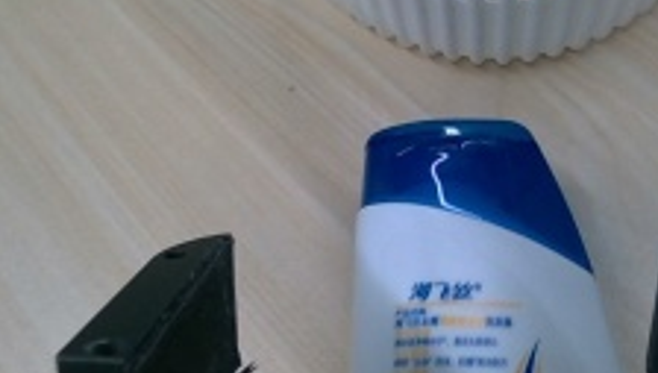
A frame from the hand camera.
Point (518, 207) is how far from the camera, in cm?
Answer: That's 13.3 centimeters.
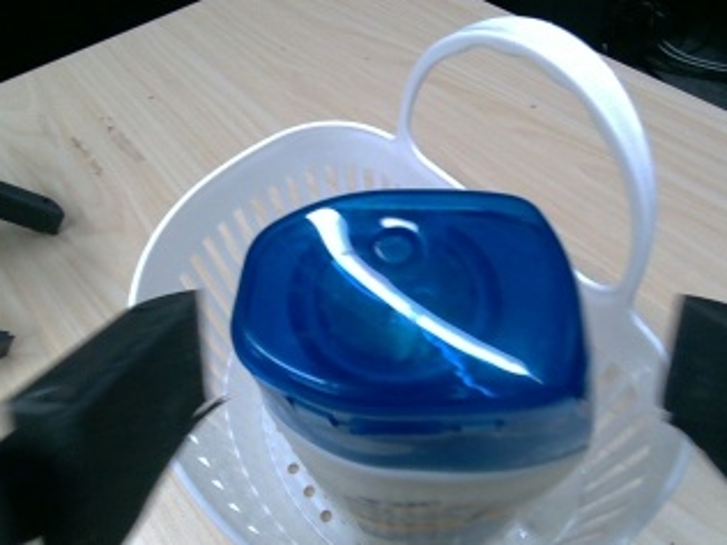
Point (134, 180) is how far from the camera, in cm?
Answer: That's 32.5 centimeters.
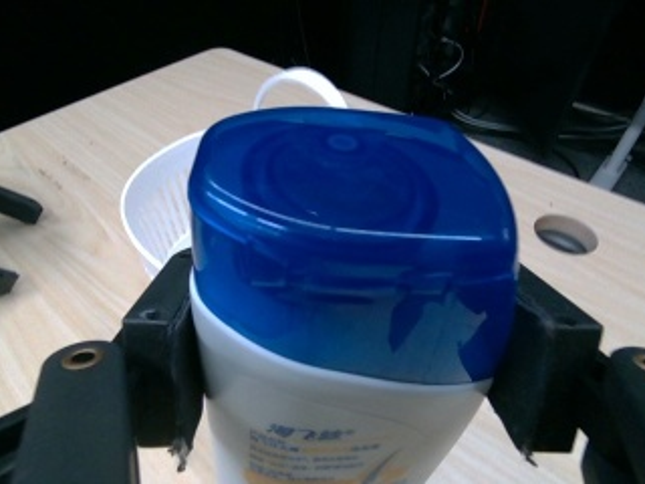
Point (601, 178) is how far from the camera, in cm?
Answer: That's 139.9 centimeters.
